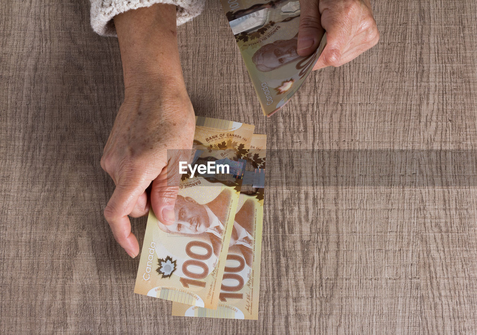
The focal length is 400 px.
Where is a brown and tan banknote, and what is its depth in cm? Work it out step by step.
Position in the image: (194, 227)
Edges: (170, 299), (231, 121)
Size in the image = sqrt((231 - 170)**2 + (299 - 121)**2) = 188 px
True size ~ 15.2 cm
Distance = focal length * true size / size in the image = 400 * 15.2 / 188 = 32.3 cm
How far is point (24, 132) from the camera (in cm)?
34.6
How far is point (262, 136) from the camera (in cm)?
34.4
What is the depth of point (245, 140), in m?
0.34
